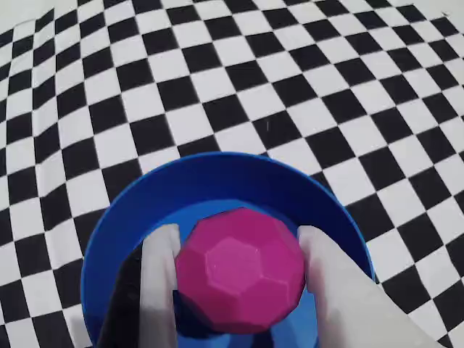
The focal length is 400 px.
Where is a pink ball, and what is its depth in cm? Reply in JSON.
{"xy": [241, 260], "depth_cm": 9.7}
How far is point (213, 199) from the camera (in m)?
0.176
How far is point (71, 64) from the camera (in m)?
0.210
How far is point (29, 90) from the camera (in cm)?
20.6
